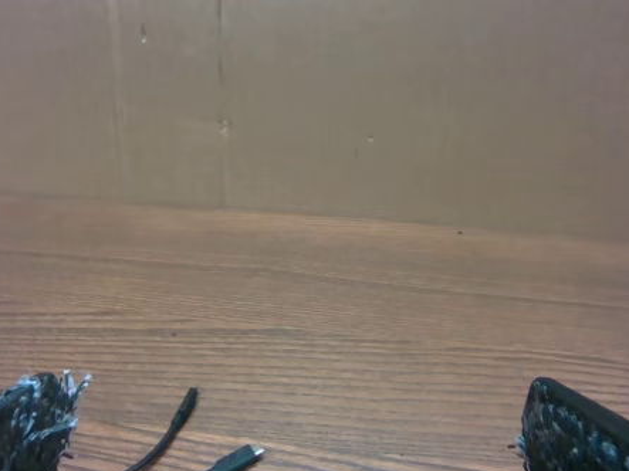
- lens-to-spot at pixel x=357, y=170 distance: 61.2 cm
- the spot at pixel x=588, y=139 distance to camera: 56.9 cm
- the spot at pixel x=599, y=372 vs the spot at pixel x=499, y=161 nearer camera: The spot at pixel x=599, y=372
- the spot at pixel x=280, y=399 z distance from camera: 33.8 cm
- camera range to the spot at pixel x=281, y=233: 58.7 cm
